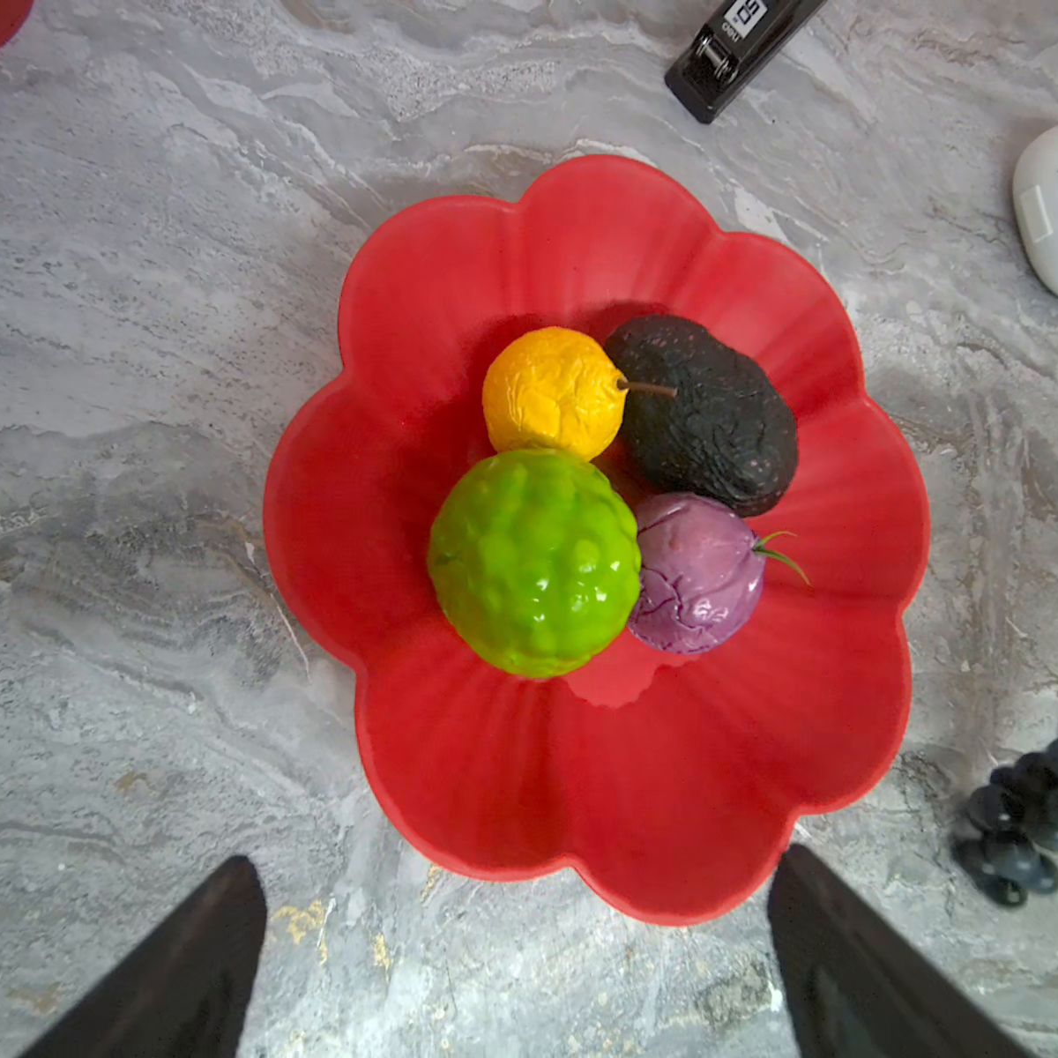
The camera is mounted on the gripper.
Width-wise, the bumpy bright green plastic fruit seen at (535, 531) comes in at 7 cm.
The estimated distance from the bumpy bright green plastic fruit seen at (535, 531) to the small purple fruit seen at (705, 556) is 7 cm.
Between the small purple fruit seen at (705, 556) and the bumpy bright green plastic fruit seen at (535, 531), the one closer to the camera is the bumpy bright green plastic fruit.
